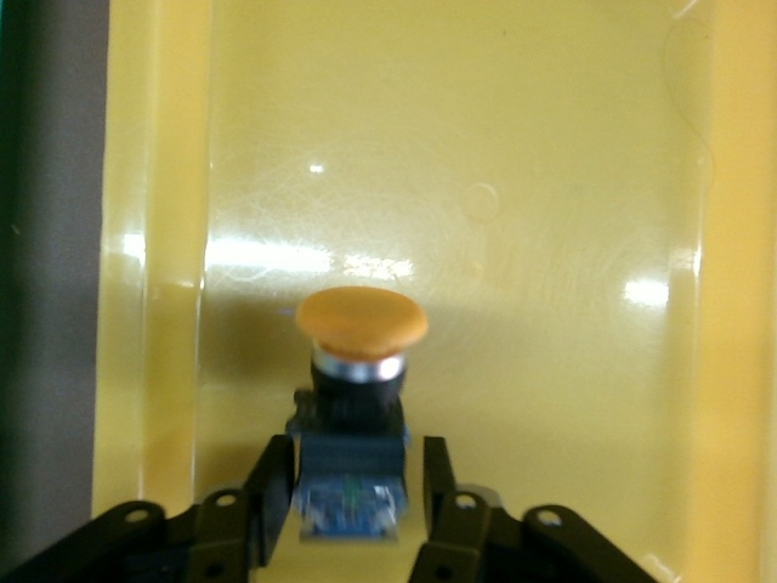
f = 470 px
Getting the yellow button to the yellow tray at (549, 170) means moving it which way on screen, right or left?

right

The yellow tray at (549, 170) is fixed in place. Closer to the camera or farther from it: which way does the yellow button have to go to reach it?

farther

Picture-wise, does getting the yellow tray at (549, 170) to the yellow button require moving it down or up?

down

